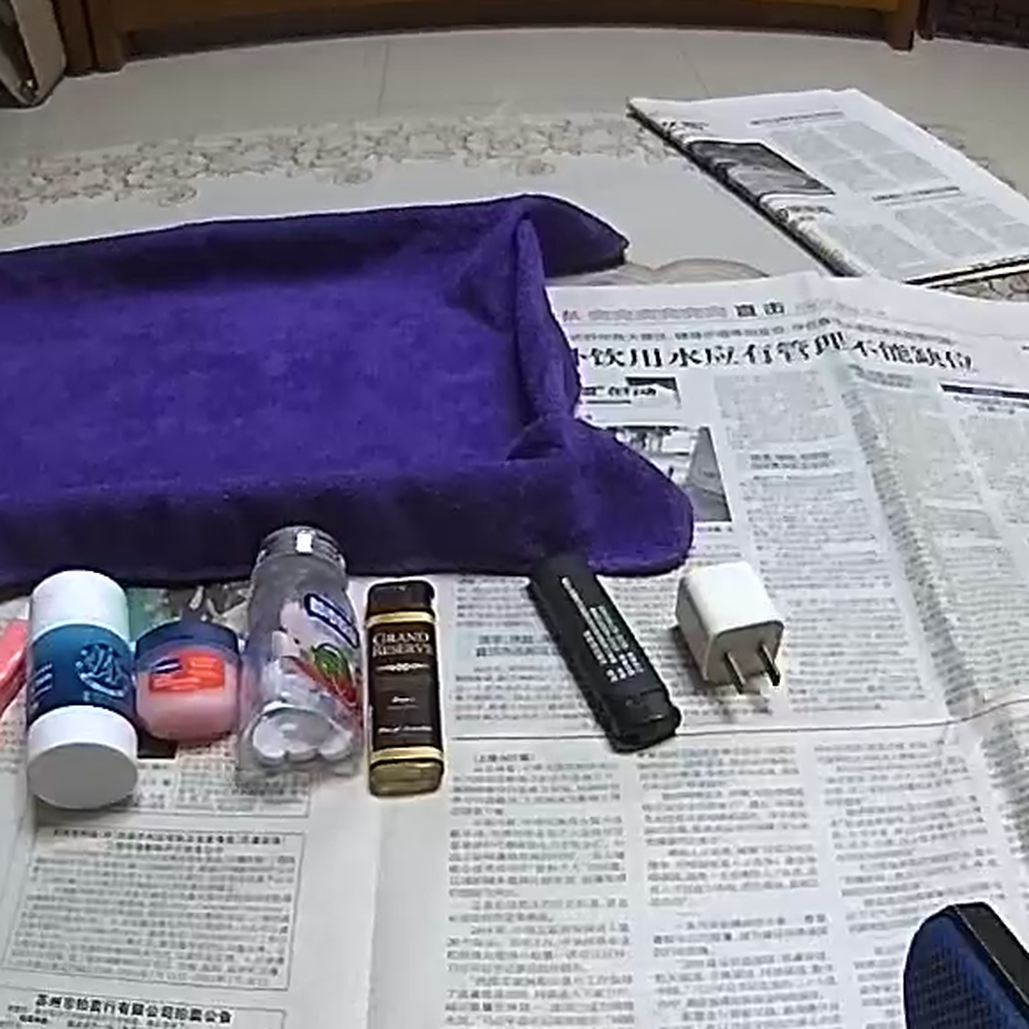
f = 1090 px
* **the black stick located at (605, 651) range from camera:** 352 millimeters
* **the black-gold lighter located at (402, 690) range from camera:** 347 millimeters
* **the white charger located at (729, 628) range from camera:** 338 millimeters
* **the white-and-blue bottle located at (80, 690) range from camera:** 321 millimeters
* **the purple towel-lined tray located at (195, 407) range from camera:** 467 millimeters
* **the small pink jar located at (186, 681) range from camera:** 342 millimeters
